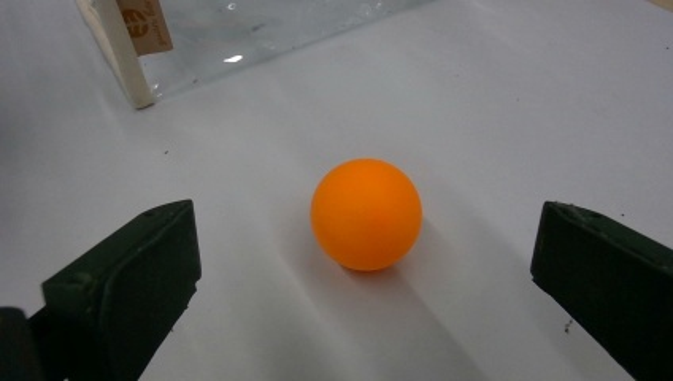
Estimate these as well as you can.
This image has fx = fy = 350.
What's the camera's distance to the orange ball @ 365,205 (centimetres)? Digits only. 11.0
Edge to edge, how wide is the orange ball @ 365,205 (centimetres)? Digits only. 3.8
